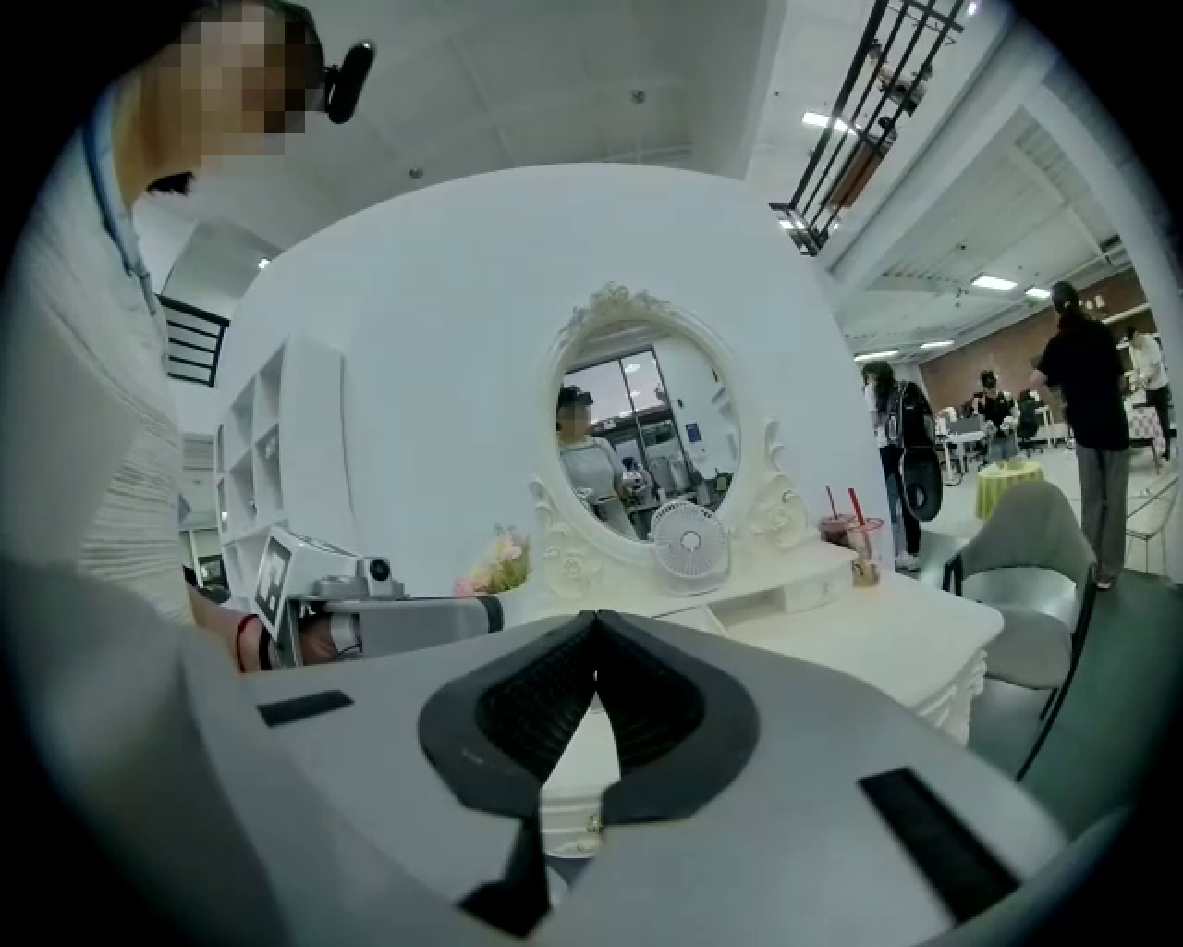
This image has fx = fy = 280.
- the small fan breadth (centimetres): 15.9
- the small fan camera distance (centimetres): 54.7
